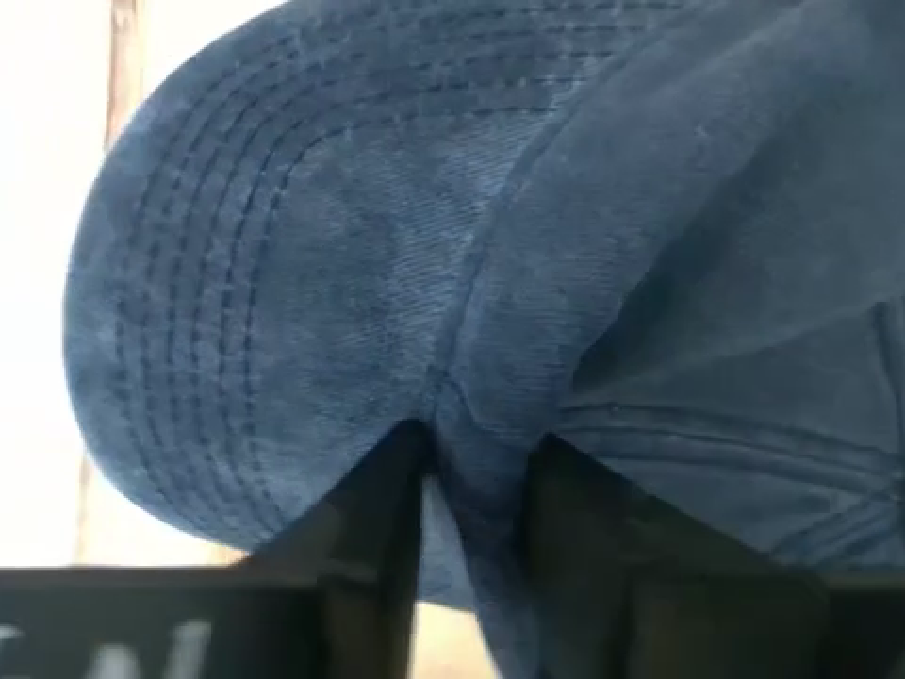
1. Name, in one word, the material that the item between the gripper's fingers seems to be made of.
Fabric
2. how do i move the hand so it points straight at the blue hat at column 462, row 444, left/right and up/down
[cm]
0.2 cm left / 1.0 cm up
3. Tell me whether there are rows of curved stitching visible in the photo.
Yes, there are.
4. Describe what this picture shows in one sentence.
A dark gripper is holding the edge of a blue cap with a stitched brim, above a pale surface with thin brownish lines.
